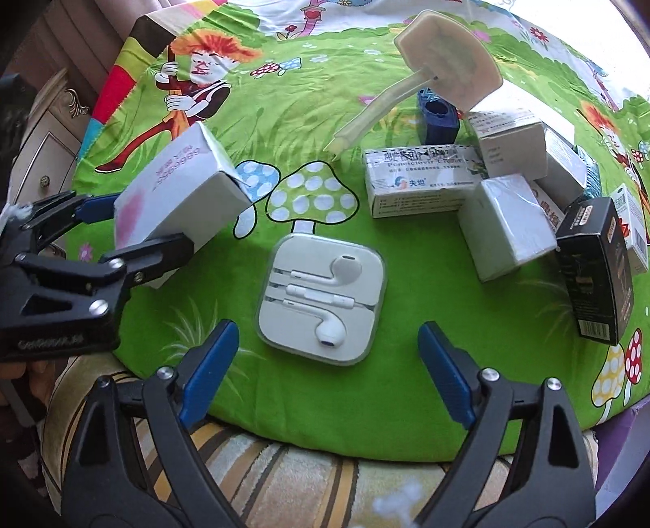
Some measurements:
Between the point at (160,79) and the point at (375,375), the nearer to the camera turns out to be the point at (375,375).
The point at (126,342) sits 13.4 cm from the camera.
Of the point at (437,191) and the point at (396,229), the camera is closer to the point at (437,191).
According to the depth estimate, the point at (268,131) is 18.3 cm from the camera.
